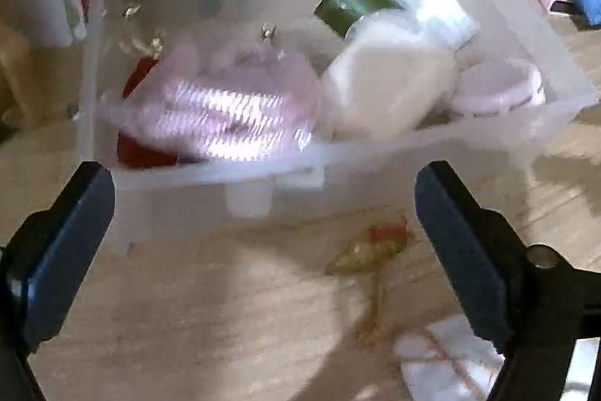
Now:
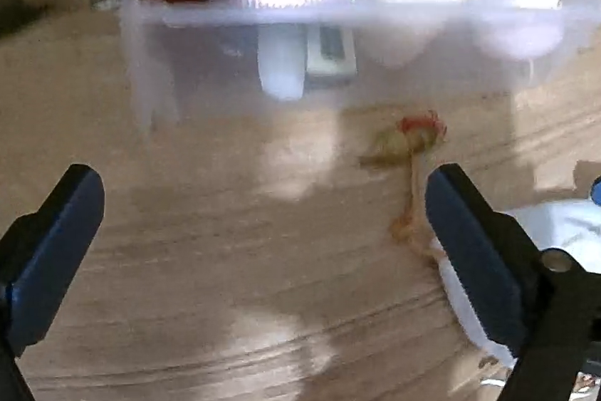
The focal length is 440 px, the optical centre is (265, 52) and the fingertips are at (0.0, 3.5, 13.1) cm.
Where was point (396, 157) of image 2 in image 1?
[363, 265]
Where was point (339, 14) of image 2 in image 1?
[293, 165]
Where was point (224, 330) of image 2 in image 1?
out of view
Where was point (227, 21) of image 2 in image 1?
[188, 183]
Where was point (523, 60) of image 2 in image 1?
[502, 149]
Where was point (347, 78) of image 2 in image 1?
[315, 192]
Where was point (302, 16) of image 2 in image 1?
[258, 174]
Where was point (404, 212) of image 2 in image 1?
[370, 317]
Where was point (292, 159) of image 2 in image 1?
[262, 272]
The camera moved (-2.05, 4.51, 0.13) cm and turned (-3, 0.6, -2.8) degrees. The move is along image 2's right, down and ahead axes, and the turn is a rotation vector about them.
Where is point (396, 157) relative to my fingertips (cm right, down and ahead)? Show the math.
Same point in image 1: (363, 265)
Lens distortion: too large to triangulate
Depth ≈ 19.5 cm
Right of the camera ≈ 6.1 cm
Down from the camera ≈ 4.9 cm
Offset = (right, down, depth) - fingertips = (6.1, 4.9, 19.5) - (0.0, 3.5, 13.1) = (6.1, 1.4, 6.4) cm
Between the fingers? no
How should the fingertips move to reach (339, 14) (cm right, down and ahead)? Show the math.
Same point in image 1: (293, 165)
Lens distortion: small
With the camera's turn undone = (293, 165) rotated by (3, -0.6, 2.8) degrees = (283, 142)
Disparity in y = 142 - 14 = 128 px
Pixels from centre = 142 - 52 = 90 px
Depth = (focal length · move down - pixels from centre · move ahead) / disparity = (440 · 4.51 - 90 · 0.13) / 128 = (1984.4 - 11.7) / 128 = 1972.7 / 128 = 15.4 cm
Right of the camera = (x - centre x) · depth / focal length = (339 - 265) · 15.4 / 440 = 2.6 cm
Down from the camera = (y - centre y) · depth / focal length = (14 - 52) · 15.4 / 440 = -1.3 cm
Offset = (right, down, depth) - fingertips = (2.6, -1.3, 15.4) - (0.0, 3.5, 13.1) = (2.6, -4.8, 2.3) cm
Between the fingers? no
